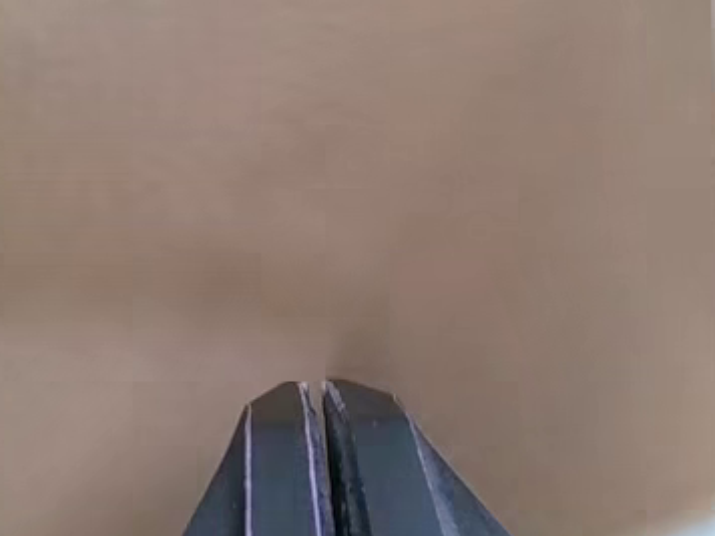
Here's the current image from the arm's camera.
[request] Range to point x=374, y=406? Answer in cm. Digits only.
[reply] 8.3
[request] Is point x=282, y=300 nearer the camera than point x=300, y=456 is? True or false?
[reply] false
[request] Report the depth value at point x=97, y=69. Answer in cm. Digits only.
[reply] 10.4
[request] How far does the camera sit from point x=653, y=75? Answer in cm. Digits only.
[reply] 10.5
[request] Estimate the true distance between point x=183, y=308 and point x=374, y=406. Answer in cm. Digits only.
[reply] 3.7
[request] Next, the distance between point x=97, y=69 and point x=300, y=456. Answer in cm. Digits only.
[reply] 6.0
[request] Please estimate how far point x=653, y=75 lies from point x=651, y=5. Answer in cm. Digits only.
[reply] 0.8
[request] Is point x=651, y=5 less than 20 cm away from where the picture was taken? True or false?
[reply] true
